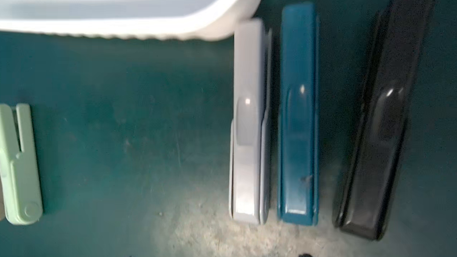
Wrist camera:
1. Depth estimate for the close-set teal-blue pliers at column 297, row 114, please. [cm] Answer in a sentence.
The camera is separated from the close-set teal-blue pliers at column 297, row 114 by 15.8 cm.
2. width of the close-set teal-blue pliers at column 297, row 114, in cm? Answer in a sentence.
In reality, the close-set teal-blue pliers at column 297, row 114 is 2.4 cm wide.
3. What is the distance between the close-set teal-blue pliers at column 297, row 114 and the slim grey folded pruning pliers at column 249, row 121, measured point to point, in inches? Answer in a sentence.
The 3D distance between the close-set teal-blue pliers at column 297, row 114 and the slim grey folded pruning pliers at column 249, row 121 comes to 1.4 in.
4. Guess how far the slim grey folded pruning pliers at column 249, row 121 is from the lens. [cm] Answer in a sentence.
The z-distance from the camera to the slim grey folded pruning pliers at column 249, row 121 is 17.9 cm.
